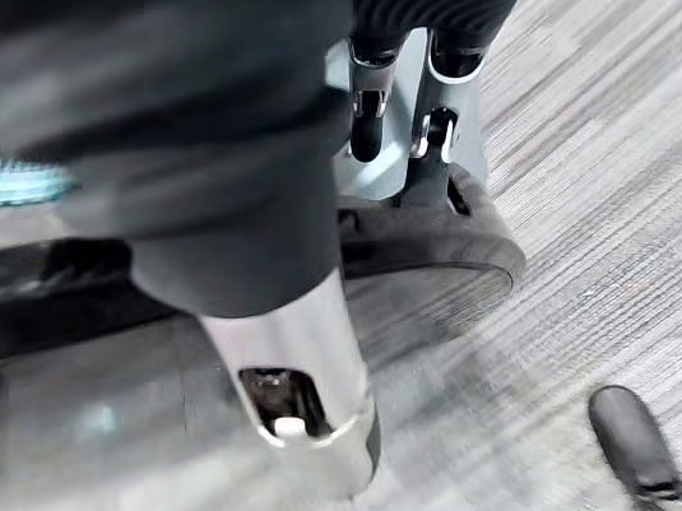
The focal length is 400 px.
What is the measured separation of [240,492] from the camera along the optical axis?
655 mm

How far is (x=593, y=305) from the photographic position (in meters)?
0.545

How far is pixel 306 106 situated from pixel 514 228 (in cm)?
58.6

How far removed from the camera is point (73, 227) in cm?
6.6

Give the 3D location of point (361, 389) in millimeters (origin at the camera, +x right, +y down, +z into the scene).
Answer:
(7, 49, 146)

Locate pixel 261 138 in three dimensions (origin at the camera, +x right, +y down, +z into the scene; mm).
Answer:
(-12, -18, 61)

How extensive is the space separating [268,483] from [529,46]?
0.804 meters

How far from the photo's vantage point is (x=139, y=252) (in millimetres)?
69

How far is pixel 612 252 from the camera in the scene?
1.808 ft

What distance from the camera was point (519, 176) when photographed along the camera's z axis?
1.983 feet

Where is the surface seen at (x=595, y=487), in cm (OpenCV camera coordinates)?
(31.4, 28.7, 50.5)

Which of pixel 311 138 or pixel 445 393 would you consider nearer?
pixel 311 138

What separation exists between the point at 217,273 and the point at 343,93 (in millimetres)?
42

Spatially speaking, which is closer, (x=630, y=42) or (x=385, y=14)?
(x=385, y=14)

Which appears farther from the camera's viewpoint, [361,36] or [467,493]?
[467,493]

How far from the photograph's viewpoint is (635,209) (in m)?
0.554

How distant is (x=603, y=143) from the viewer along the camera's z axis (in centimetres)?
58.2

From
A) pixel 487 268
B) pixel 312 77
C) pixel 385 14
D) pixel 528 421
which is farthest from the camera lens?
pixel 528 421

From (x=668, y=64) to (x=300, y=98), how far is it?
74.1cm

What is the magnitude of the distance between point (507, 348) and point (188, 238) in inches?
22.60

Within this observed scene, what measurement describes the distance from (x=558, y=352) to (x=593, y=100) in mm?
366

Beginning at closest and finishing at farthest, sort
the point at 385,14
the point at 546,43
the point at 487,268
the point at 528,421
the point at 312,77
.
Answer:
1. the point at 312,77
2. the point at 385,14
3. the point at 487,268
4. the point at 528,421
5. the point at 546,43

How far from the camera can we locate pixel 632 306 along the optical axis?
0.533 m
